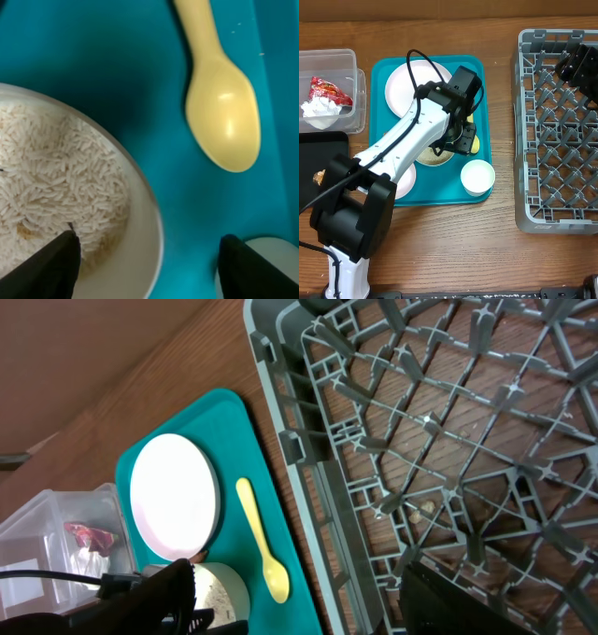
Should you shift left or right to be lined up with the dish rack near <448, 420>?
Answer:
right
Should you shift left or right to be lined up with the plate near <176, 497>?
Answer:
left
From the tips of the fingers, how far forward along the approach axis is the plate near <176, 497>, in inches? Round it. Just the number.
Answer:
13
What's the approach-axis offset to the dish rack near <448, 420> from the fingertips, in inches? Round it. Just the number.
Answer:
8
